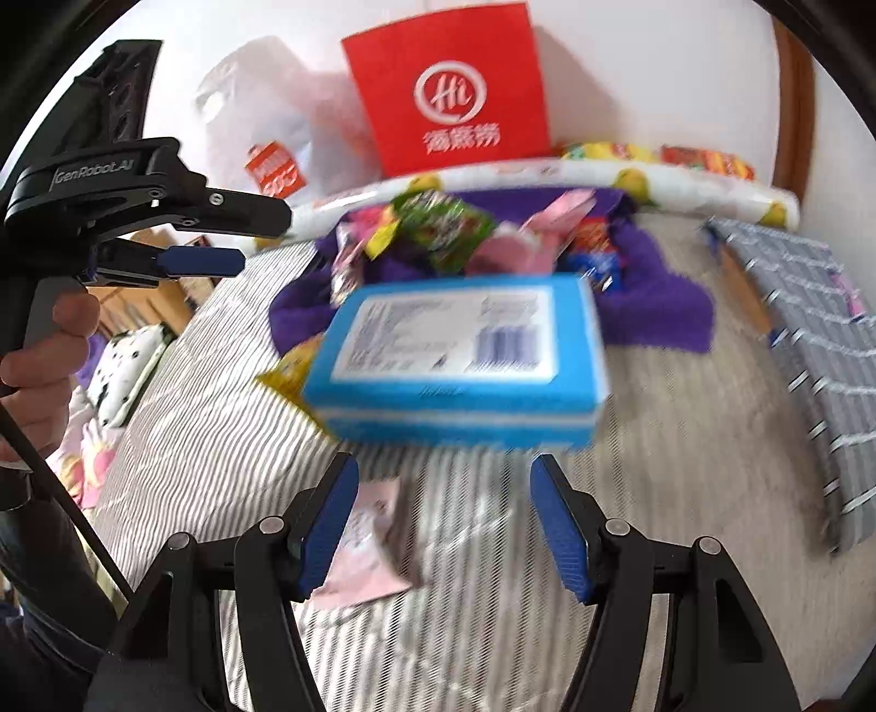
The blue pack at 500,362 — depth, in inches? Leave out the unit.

6.1

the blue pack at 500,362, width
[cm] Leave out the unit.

9.8

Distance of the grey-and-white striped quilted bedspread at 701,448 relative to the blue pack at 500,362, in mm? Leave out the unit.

139

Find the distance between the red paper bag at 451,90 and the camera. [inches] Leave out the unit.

11.6

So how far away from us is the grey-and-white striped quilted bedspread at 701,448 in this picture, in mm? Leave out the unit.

157

